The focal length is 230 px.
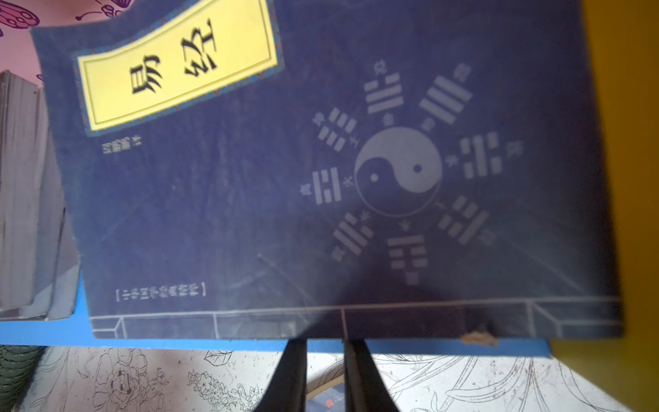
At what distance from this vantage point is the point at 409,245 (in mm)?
66

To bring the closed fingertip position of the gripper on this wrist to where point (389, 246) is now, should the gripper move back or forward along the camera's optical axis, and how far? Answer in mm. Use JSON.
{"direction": "back", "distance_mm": 26}

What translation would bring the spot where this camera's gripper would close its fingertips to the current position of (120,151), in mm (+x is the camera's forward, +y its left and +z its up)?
(5, 86, 70)

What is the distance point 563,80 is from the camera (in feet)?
0.177

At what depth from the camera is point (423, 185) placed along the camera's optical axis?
0.213ft

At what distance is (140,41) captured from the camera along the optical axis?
95 mm

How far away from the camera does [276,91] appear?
0.079 meters

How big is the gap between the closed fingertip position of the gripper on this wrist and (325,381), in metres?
0.191

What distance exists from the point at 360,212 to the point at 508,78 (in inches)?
1.93

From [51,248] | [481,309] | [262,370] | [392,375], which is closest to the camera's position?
[481,309]

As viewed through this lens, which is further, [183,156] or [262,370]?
[262,370]

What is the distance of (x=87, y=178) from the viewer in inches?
4.05

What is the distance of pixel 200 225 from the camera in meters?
0.089

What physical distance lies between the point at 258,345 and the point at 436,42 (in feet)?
0.461

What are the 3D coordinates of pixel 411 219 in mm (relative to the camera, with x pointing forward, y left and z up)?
(66, -25, -5)

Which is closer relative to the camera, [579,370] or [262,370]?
[579,370]

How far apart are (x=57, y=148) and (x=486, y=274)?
0.173 metres

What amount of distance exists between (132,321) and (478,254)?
13.2 centimetres

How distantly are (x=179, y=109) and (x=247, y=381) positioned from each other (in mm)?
288

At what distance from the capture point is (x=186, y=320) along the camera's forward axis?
9.1 cm

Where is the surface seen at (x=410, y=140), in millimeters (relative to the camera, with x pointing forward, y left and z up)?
(66, -25, 16)

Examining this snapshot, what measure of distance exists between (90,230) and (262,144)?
9.1 centimetres

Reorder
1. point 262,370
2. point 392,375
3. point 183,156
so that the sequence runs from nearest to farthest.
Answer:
point 183,156 < point 392,375 < point 262,370

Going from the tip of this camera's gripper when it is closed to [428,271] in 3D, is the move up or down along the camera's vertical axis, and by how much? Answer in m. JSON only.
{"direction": "up", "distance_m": 0.032}

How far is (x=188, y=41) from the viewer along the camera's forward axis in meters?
0.088

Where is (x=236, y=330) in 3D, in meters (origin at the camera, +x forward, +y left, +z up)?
(0.085, 0.032, -0.045)
